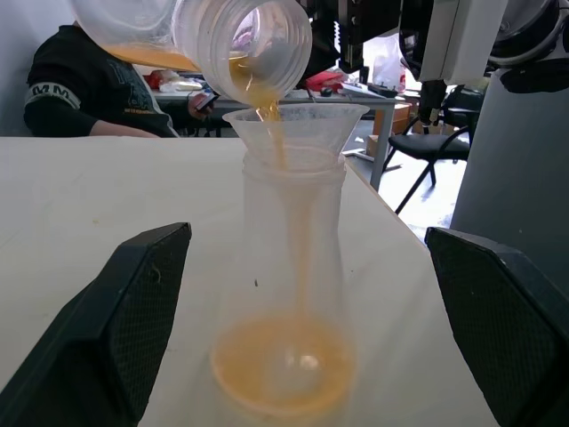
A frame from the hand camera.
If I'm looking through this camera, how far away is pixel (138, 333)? Roughly 6.5 centimeters
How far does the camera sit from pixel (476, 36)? Roughly 13.6 centimeters
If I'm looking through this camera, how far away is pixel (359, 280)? Roughly 28.9 centimeters
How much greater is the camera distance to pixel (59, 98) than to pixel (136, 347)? Roughly 75.0 centimeters
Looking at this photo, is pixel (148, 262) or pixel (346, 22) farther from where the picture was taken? Pixel (346, 22)
